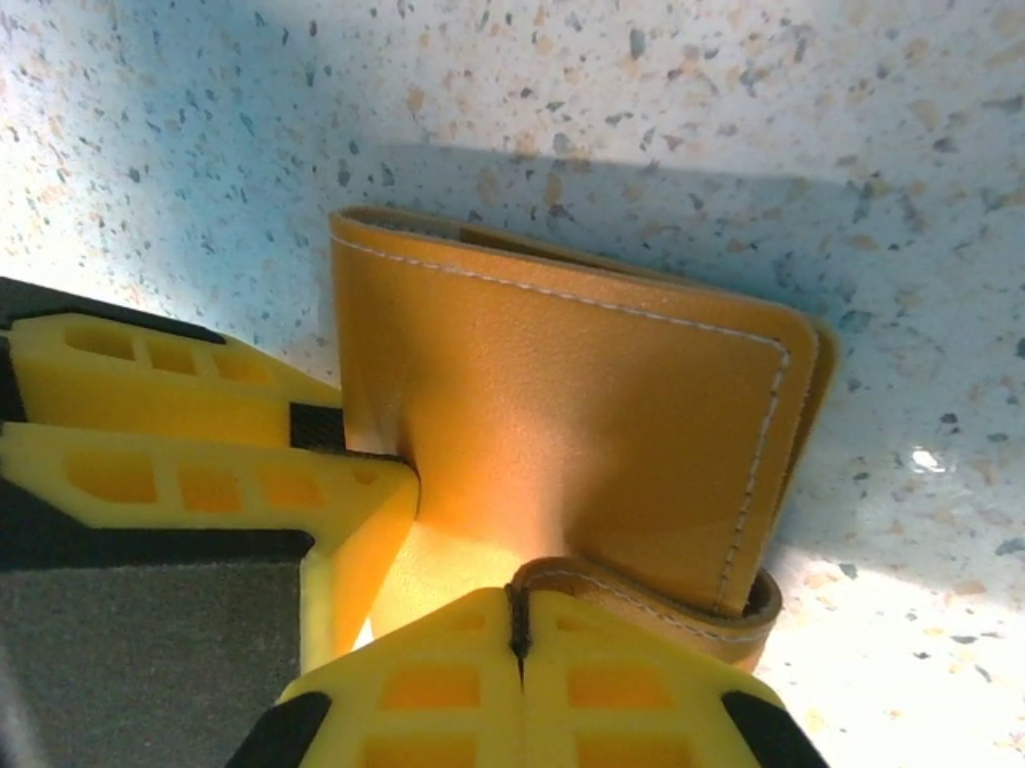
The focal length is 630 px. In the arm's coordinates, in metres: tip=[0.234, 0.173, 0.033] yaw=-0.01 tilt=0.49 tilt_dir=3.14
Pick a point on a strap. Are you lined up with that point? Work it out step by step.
Strap: pixel (641, 599)
Going straight down, the gripper lands at: (555, 577)
Error right in the picture ≈ 0.015 m
Error up in the picture ≈ 0.003 m
Picture right, in the arm's axes = (cos(yaw), sin(yaw)) = (cos(-0.01), sin(-0.01)) = (1.000, -0.010)
Picture up, in the arm's axes = (-sin(yaw), cos(yaw)) = (0.010, 1.000)
Move = error right × picture right + error up × picture up = 0.015 × (1.000, -0.010) + 0.003 × (0.010, 1.000) = (0.015, 0.003) m
New position = tip + move = (0.234, 0.173) + (0.015, 0.003) = (0.249, 0.176) m
Distance to move = √(0.015² + 0.003²) = 0.015 m
Lined up (within 0.02 m)? 0.015 < 0.02, so yes
